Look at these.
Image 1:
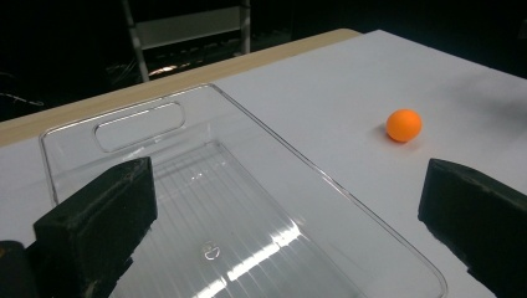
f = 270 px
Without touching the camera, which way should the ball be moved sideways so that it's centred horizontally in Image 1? Left
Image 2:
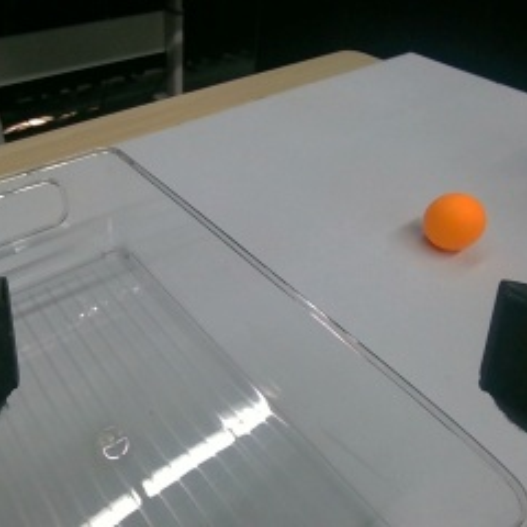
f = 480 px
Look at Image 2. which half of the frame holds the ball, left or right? Right
